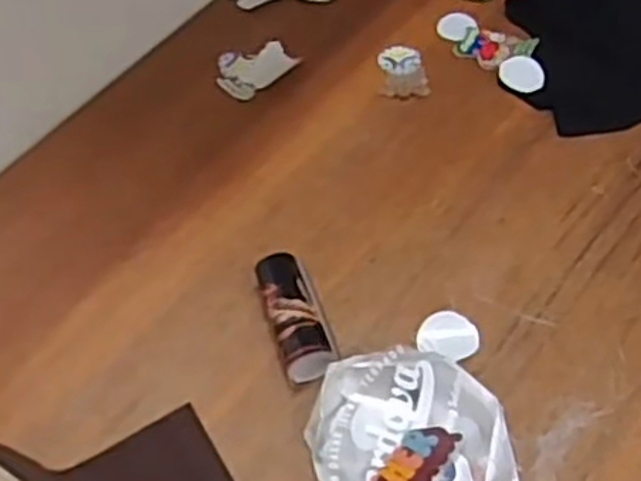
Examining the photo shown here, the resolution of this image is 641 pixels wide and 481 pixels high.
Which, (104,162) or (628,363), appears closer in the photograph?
(628,363)

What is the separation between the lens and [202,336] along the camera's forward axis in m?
0.941

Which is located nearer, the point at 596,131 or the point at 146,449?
the point at 146,449

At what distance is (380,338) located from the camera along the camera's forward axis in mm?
909

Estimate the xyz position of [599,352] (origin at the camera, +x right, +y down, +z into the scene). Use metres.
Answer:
(0.286, 0.116, 0.868)

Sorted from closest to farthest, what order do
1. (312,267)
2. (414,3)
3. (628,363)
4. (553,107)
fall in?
1. (628,363)
2. (312,267)
3. (553,107)
4. (414,3)

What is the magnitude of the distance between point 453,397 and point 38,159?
603mm

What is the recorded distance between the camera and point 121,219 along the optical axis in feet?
3.442

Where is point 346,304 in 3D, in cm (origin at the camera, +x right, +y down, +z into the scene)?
(3.0, 6.8, 94.0)

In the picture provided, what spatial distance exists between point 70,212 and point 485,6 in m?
0.596

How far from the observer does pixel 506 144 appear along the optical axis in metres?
1.046

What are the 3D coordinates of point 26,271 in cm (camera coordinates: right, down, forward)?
(-31.2, 3.4, 103.0)

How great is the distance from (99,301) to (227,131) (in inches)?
10.06

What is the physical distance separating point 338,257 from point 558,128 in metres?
0.324

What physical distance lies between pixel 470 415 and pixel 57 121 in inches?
26.33

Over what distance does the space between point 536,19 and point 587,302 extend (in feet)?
1.509

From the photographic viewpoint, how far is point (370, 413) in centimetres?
84.8

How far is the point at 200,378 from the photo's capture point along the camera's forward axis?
3.008 feet

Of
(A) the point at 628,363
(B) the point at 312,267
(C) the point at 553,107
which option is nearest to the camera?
(A) the point at 628,363

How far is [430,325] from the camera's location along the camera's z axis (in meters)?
0.901

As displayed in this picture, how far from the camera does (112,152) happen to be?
3.655ft

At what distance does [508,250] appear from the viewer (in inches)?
37.60

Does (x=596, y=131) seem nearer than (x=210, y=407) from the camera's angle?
No
